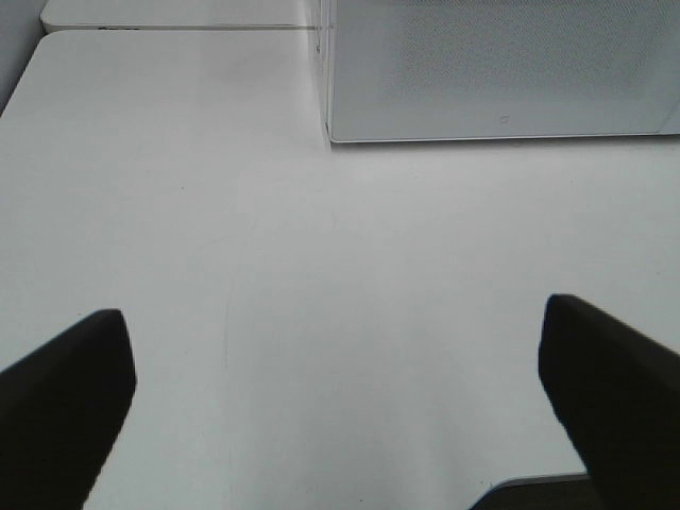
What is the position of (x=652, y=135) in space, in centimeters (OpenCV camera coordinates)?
(33.7, -10.3, 56.7)

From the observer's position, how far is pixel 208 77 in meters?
0.62

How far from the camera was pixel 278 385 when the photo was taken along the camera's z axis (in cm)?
37.0

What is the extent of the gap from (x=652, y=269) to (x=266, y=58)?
47.7 cm

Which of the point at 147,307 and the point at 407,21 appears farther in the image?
the point at 407,21

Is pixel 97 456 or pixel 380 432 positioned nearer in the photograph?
pixel 97 456

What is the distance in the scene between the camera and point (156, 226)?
465 mm

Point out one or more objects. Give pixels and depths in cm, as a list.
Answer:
- microwave (499, 69): 48.6 cm

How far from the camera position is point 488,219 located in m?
0.48

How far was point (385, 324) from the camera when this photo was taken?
15.99 inches

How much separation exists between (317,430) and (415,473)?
0.07 m

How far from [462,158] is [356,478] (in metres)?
0.33

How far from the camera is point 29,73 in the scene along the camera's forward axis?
2.014ft

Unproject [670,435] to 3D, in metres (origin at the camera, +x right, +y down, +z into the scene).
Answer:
(0.052, 0.032, 0.082)

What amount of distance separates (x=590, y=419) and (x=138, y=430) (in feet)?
1.03

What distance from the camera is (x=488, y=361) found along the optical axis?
38.8 centimetres

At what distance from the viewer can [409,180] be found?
0.51m

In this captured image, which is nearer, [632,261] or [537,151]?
[632,261]
